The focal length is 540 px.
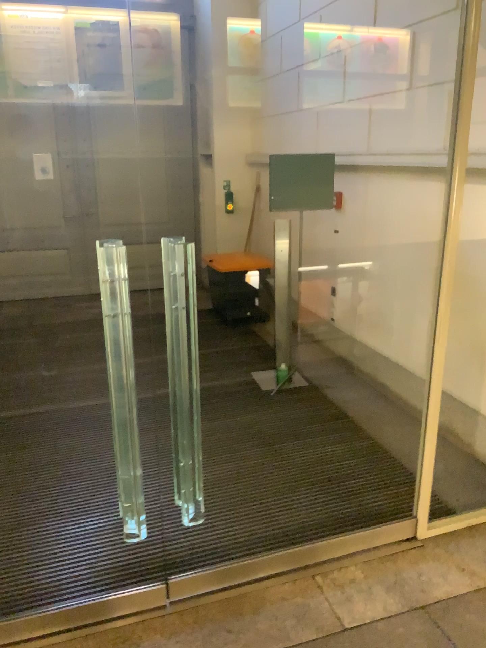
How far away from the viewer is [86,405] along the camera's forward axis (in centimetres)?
405

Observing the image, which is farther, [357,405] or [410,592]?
[357,405]

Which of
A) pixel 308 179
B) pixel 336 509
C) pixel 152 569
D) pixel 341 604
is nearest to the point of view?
pixel 341 604

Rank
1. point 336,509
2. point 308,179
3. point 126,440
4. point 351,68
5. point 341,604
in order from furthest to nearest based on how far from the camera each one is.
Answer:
point 351,68, point 308,179, point 336,509, point 341,604, point 126,440

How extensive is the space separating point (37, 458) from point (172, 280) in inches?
79.8

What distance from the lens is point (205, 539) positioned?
2674 mm

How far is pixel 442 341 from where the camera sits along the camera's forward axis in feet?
7.75

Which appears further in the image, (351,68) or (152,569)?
(351,68)

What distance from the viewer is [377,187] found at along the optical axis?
415cm

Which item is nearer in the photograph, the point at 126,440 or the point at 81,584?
the point at 126,440

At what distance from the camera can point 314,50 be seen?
489 cm

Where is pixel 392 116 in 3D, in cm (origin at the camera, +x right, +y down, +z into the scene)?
(107, -143, 386)

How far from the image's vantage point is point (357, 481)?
3.13 m

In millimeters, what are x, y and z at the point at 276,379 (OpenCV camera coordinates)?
(276, 510, 4395)

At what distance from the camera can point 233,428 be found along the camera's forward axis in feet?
12.4

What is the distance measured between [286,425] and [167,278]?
214 cm

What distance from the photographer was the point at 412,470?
3.25 m

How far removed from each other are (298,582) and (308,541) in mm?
268

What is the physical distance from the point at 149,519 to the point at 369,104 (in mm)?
3320

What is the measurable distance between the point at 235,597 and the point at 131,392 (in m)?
1.02

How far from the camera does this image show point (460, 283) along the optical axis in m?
3.03

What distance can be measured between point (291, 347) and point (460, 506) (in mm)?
1971

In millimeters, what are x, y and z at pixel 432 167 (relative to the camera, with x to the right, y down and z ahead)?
(1215, -953, 3445)
